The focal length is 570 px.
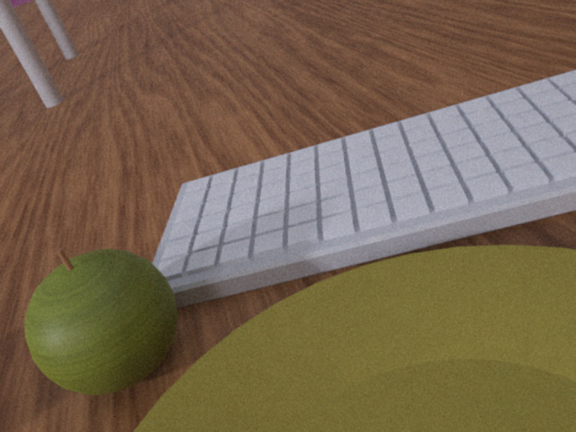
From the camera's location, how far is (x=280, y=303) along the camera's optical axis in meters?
0.254

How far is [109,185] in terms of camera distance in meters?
0.493

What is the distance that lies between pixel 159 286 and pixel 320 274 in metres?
0.083

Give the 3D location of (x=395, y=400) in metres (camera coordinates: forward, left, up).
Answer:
(0.208, -0.039, -0.067)

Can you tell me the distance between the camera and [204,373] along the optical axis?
234 millimetres

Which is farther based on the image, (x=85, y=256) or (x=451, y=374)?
(x=85, y=256)

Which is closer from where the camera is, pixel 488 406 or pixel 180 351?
pixel 488 406

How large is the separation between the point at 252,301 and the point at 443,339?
0.346 feet

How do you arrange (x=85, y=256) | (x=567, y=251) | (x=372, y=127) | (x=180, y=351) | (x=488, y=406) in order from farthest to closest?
(x=372, y=127), (x=180, y=351), (x=85, y=256), (x=567, y=251), (x=488, y=406)

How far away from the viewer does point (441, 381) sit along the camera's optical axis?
209 millimetres

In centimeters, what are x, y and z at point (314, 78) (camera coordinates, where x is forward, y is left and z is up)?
(55.8, -2.6, 13.5)

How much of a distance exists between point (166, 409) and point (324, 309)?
0.076m

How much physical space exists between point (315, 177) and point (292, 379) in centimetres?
15.2

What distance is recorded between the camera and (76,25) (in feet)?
5.406

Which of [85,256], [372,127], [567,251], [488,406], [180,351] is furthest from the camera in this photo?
[372,127]

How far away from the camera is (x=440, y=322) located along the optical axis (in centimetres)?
22.6

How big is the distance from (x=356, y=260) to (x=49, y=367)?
0.148 m

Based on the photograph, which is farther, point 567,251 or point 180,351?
point 180,351

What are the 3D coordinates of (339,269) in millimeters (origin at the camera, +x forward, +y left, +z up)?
(290, -26, -27)

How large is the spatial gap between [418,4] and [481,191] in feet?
1.493

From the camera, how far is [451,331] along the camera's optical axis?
222mm

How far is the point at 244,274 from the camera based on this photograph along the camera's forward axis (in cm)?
29.2

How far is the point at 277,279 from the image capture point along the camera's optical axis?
293 millimetres
